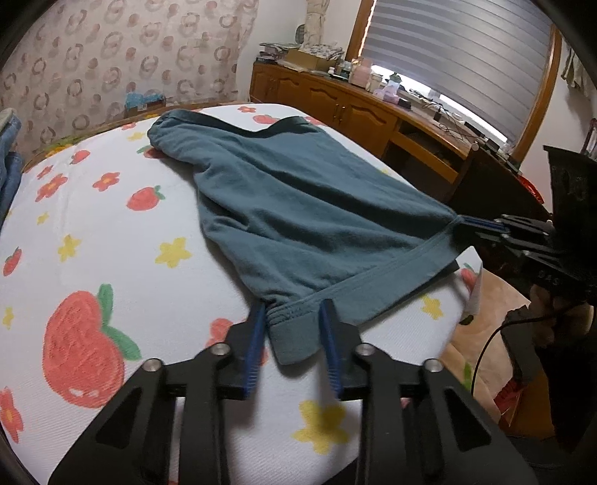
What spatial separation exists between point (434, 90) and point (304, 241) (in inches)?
62.01

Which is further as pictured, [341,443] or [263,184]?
[263,184]

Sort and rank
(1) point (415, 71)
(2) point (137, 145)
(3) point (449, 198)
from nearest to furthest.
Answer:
(2) point (137, 145)
(3) point (449, 198)
(1) point (415, 71)

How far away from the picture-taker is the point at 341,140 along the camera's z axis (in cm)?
31.4

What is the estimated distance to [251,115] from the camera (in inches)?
12.74

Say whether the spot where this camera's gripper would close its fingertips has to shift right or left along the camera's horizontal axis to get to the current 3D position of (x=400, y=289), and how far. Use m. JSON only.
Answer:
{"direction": "right", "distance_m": 0.074}

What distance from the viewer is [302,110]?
1.328 meters

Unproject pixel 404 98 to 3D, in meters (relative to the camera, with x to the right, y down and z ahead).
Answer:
(0.706, -0.964, 1.090)

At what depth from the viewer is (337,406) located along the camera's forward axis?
0.100 metres

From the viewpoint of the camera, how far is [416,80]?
101.1 centimetres

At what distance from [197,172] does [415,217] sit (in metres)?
0.197

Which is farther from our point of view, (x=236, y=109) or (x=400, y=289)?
(x=236, y=109)

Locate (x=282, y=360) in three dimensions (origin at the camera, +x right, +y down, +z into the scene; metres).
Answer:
(-0.005, 0.056, 0.108)

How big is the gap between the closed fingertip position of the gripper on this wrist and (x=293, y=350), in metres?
0.027

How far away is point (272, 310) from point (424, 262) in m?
0.127

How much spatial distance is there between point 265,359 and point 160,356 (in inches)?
2.23

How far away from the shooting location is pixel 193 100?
1418 mm

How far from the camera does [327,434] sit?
0.290 feet

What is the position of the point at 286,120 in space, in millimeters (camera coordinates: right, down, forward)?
(-8, -165, 257)

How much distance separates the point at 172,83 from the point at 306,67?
99.3 centimetres

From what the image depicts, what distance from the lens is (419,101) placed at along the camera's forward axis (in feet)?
3.374

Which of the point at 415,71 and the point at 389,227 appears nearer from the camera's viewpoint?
the point at 389,227

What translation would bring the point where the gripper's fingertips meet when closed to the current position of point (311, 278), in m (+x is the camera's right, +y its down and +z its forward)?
(0.012, -0.018, 0.006)

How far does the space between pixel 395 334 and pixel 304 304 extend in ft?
0.222

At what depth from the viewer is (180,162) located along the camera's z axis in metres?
0.208

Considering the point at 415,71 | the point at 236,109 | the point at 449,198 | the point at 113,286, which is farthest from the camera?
the point at 415,71

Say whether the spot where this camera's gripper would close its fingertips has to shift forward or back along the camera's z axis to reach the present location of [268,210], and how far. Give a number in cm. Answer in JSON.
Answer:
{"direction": "forward", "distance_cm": 2.9}
